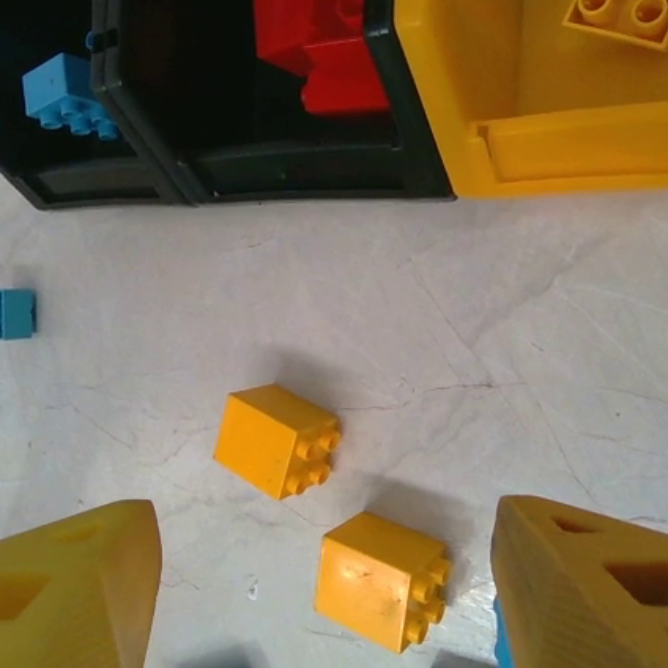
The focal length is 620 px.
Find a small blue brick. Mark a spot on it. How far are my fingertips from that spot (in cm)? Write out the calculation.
Where the fingertips would meet: at (323, 533), depth ≈ 9.3 cm
Small blue brick: at (8, 312), depth ≈ 38.0 cm
Ahead = object depth - fingertip depth = 38.0 - 9.3 = 28.7 cm
Right of the fingertips ≈ -19.0 cm
Down from the fingertips ≈ -2.7 cm
Straight-line distance = sqrt(ahead^2 + right^2 + down^2) = sqrt(28.7^2 + (-19.0)^2 + (-2.7)^2) = 34.5 cm
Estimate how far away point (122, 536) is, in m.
0.078
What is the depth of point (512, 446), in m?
0.228
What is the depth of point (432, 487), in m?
0.246
